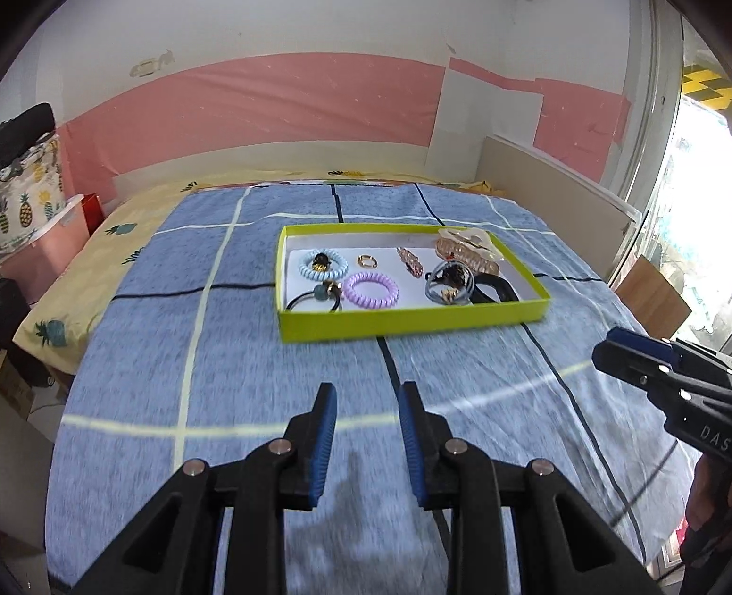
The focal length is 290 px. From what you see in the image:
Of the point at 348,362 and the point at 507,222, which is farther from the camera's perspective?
the point at 507,222

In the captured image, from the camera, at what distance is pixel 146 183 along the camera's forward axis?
44.65 inches

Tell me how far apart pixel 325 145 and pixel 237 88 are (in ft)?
1.756

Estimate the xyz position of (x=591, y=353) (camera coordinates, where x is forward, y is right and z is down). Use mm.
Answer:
(258, 262, 60)

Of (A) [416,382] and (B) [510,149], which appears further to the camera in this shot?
(B) [510,149]

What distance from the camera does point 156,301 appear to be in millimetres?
247

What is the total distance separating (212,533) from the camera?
4.7 centimetres

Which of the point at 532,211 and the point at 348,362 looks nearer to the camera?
the point at 348,362

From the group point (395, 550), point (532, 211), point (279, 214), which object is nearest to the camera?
point (395, 550)

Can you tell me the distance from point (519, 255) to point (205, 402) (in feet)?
1.478

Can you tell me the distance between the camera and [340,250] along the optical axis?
0.345 metres

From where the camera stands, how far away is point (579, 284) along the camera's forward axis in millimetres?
376

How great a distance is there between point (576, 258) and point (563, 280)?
141 millimetres

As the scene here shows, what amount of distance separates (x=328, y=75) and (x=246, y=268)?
1234mm

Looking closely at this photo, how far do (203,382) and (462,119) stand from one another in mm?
1586

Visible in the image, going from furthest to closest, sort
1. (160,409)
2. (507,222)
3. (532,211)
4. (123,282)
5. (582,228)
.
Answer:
(532,211), (582,228), (507,222), (123,282), (160,409)

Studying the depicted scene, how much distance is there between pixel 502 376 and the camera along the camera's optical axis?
0.739ft

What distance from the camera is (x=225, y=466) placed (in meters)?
0.068

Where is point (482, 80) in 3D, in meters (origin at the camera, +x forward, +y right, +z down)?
(1.101, 0.595, -1.137)

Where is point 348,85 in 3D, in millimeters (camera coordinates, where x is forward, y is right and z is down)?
(1085, -81, -989)

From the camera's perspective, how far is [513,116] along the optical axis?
110.8cm

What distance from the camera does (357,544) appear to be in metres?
0.119

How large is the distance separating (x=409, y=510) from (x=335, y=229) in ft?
0.961
